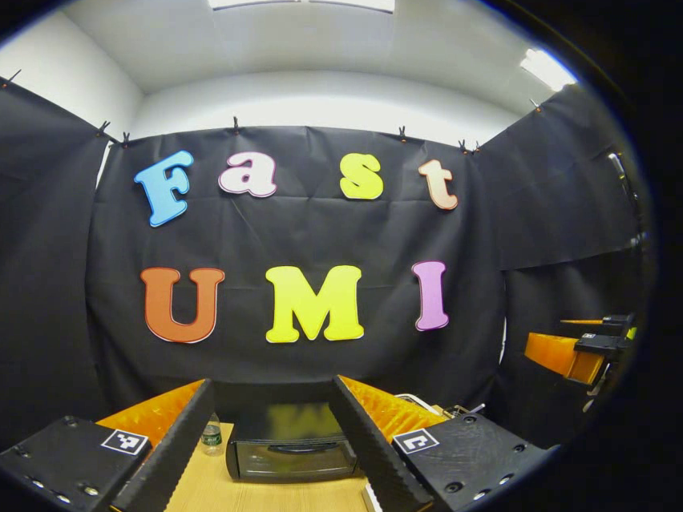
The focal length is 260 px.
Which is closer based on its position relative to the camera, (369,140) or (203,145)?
(203,145)

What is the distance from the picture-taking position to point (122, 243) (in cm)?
67.4

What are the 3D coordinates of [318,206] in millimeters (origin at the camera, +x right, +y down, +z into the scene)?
(-82, -217, 966)

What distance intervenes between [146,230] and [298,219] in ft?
1.923

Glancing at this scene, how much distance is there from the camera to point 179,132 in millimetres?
897

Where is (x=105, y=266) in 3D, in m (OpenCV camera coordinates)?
(-0.809, 0.028, 0.610)

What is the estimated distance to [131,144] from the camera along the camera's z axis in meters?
0.786

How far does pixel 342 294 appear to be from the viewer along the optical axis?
2.876ft

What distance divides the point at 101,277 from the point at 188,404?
0.906m

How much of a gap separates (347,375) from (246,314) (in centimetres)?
41.6

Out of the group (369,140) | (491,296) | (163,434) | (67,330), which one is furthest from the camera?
(369,140)

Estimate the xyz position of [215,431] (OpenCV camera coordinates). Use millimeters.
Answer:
(-284, 510, 444)

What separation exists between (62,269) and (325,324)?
0.941 m

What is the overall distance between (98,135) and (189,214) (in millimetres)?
678

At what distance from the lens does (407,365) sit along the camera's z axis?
852 millimetres

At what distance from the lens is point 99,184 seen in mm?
650

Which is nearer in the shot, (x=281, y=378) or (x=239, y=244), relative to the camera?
(x=281, y=378)

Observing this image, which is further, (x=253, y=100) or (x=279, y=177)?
(x=253, y=100)

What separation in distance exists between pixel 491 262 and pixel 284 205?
2.852 feet

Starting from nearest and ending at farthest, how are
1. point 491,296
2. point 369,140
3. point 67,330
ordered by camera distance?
point 67,330 < point 491,296 < point 369,140

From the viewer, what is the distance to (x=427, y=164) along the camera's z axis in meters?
1.067

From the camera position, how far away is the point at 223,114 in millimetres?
1176

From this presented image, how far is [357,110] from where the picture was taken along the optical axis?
4.222ft
